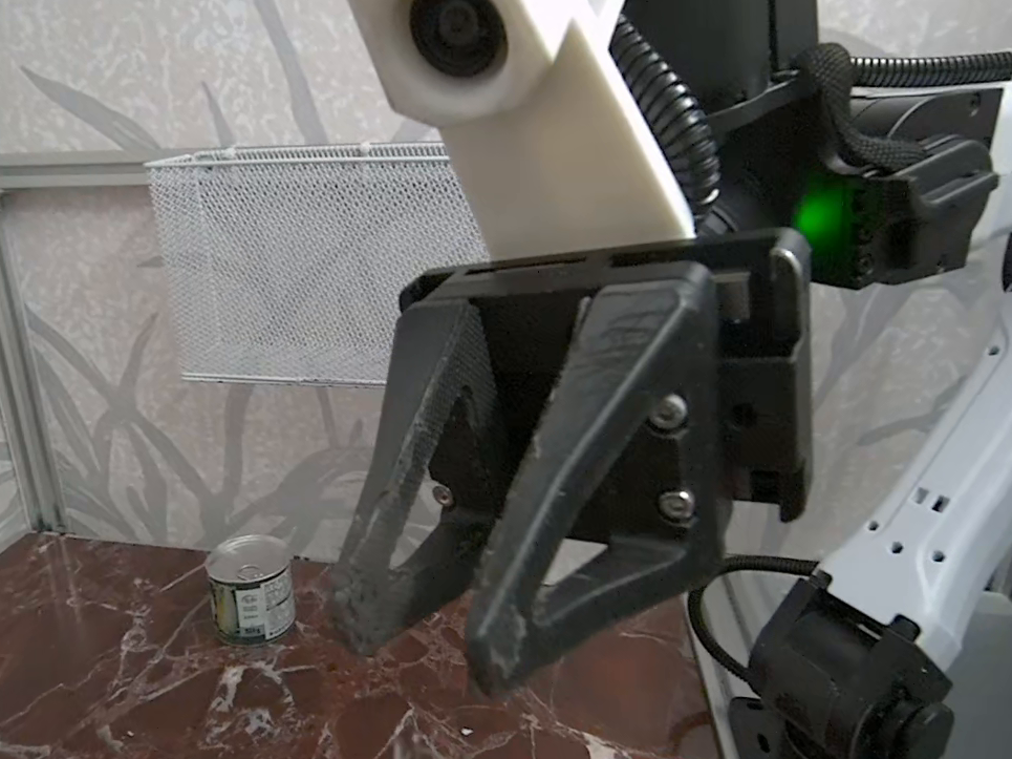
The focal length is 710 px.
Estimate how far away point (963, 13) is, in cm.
53.7
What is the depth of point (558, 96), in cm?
14.5
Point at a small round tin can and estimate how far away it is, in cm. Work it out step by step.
Location: (249, 565)
Edges: (212, 592), (290, 586)
Apparent size = sqrt((290 - 212)^2 + (592 - 586)^2) = 78 px
Physical size: about 6.6 cm
Depth = focal length * physical size / apparent size = 710 * 6.6 / 78 = 60.1 cm
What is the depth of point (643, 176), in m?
0.156
